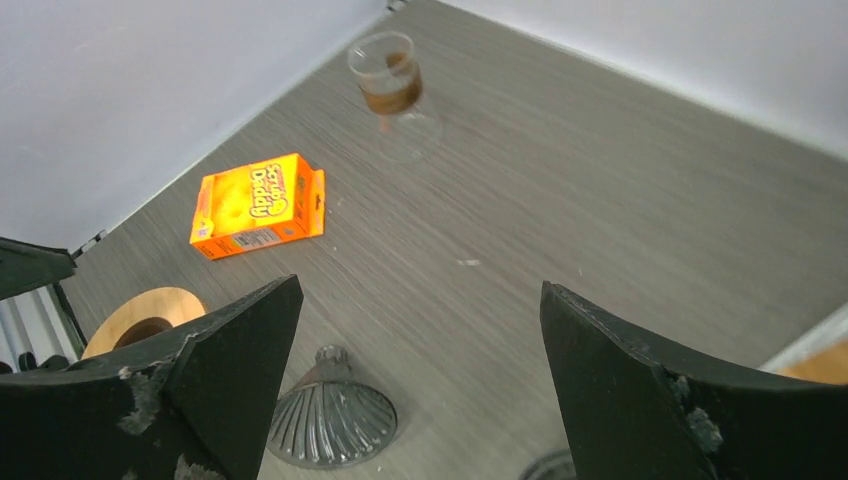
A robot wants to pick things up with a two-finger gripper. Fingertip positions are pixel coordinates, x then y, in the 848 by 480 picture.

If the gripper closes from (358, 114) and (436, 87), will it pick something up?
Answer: No

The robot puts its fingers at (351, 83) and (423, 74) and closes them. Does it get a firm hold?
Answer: Yes

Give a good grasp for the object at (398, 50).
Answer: [[351, 89], [426, 63]]

